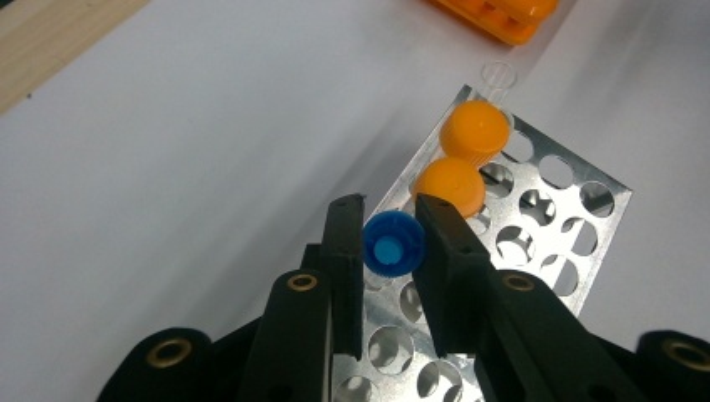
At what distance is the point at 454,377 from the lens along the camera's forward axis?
142mm

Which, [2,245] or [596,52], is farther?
[596,52]

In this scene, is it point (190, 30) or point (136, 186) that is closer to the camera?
point (136, 186)

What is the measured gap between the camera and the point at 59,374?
0.193 meters

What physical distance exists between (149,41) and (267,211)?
15.9 cm

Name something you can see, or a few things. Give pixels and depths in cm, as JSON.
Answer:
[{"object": "rack", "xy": [536, 226], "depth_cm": 16.9}, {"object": "blue-capped tube", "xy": [394, 243], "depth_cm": 8.8}]

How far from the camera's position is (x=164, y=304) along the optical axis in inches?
8.25

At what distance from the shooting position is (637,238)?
258mm

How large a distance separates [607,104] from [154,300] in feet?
1.174

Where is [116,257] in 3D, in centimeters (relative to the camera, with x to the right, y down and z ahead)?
(-14.2, 3.3, 21.5)

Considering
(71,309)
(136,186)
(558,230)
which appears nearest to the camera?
(558,230)

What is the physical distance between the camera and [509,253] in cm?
16.4

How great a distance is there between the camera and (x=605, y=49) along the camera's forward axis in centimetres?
31.1

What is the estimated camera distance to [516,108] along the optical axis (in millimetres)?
281

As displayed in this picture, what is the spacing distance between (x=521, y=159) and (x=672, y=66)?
249 mm

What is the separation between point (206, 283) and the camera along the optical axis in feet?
0.707

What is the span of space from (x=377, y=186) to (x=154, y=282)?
0.489 ft

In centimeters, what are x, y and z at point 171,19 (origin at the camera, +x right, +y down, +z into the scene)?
(-13.9, -13.8, 27.3)
